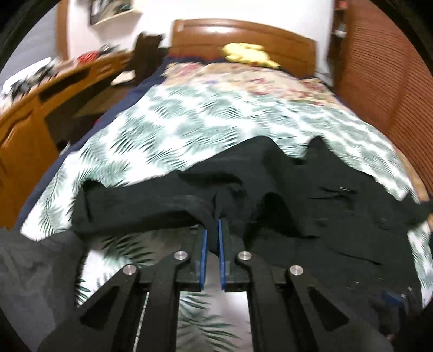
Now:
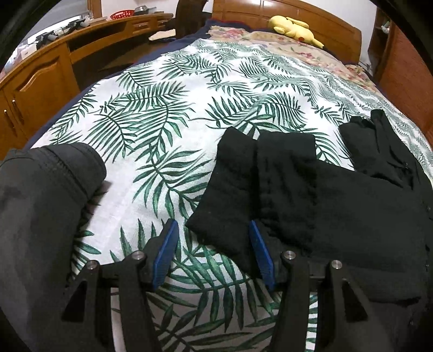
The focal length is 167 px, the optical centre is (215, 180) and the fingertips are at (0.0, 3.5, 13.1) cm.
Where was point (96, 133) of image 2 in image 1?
[73, 210]
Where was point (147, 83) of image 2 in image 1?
[103, 160]
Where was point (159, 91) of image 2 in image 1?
[111, 170]
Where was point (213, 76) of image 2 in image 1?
[154, 144]
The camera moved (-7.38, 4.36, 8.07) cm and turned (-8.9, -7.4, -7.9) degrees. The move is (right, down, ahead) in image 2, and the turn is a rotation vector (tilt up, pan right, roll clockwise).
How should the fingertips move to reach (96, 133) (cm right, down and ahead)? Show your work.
In image 1: (73, 210)
Lens distortion: too large to triangulate
Estimated depth: about 16.5 cm
Right of the camera: about -15.0 cm
Down from the camera: about -5.9 cm
Offset = (right, down, depth) - fingertips = (-15.0, -5.9, 16.5) - (0.0, 3.5, 13.1) = (-15.0, -9.4, 3.4) cm
Between the fingers? no
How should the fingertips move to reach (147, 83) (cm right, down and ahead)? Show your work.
In image 1: (103, 160)
Lens distortion: too large to triangulate
Estimated depth: about 23.3 cm
Right of the camera: about -11.5 cm
Down from the camera: about -16.5 cm
Offset = (right, down, depth) - fingertips = (-11.5, -16.5, 23.3) - (0.0, 3.5, 13.1) = (-11.5, -20.0, 10.2) cm
Between the fingers? no
